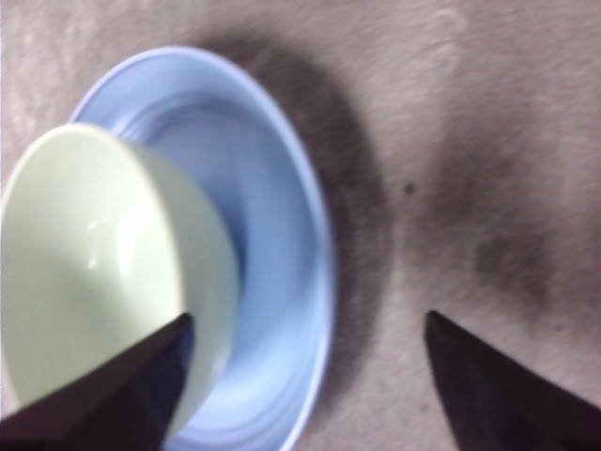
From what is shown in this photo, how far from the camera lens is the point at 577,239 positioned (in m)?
0.12

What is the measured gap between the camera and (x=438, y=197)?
0.15 meters

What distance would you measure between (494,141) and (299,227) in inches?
3.14

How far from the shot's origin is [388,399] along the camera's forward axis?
0.16 metres

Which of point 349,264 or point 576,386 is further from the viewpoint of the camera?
point 349,264

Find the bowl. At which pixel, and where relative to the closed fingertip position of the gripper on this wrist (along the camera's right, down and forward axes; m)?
[93, 262], offset (-0.114, -0.009, 0.101)

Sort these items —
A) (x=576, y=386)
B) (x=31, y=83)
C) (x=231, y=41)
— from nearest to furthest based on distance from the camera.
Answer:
(x=576, y=386), (x=231, y=41), (x=31, y=83)

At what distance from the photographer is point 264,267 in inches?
7.41

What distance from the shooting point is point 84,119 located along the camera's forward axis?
22.5 centimetres

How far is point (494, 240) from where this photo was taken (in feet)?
0.45

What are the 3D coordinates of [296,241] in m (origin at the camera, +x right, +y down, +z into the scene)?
(-0.005, 0.007, 0.177)

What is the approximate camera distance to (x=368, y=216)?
0.530 feet

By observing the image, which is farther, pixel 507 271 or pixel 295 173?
pixel 295 173

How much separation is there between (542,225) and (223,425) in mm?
162

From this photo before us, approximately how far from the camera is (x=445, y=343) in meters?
0.10

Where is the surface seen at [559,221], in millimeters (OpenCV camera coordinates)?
(75, -1, 127)

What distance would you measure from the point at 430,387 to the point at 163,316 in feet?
0.44
